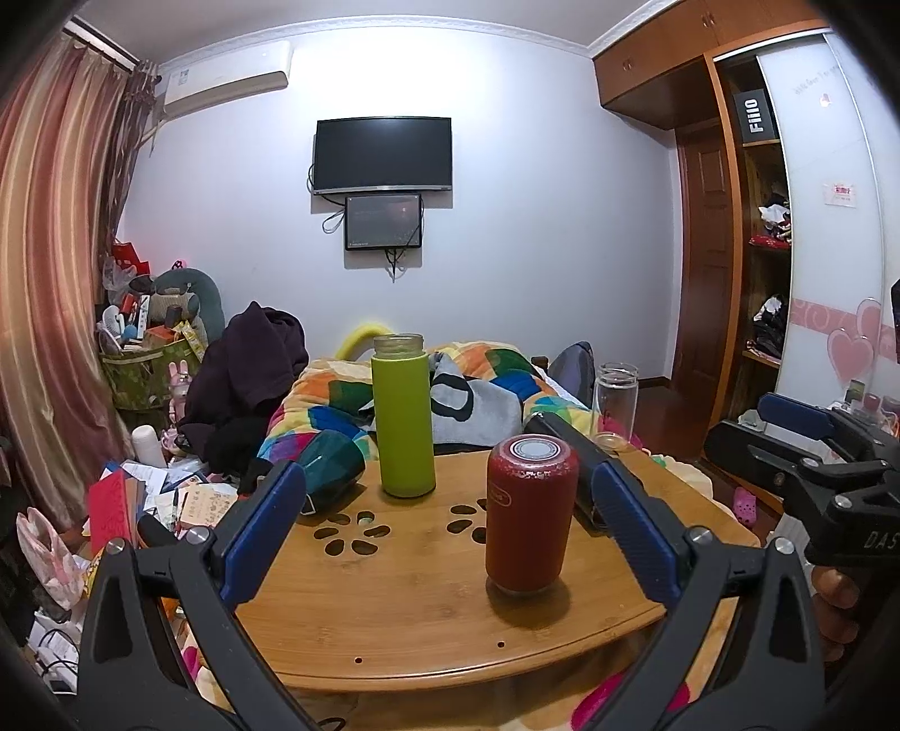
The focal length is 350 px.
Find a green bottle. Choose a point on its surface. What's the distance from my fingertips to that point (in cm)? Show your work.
Where the fingertips would meet: pixel (449, 453), depth ≈ 13.1 cm
Green bottle: pixel (401, 389), depth ≈ 35.3 cm
Ahead = object depth - fingertip depth = 35.3 - 13.1 = 22.2 cm
Right of the fingertips ≈ -5.0 cm
Down from the fingertips ≈ -0.8 cm
Straight-line distance = sqrt(ahead^2 + right^2 + down^2) = sqrt(22.2^2 + (-5.0)^2 + (-0.8)^2) = 22.8 cm
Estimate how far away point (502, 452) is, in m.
0.214
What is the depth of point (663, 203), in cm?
202.0
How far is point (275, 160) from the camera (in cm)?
149.8
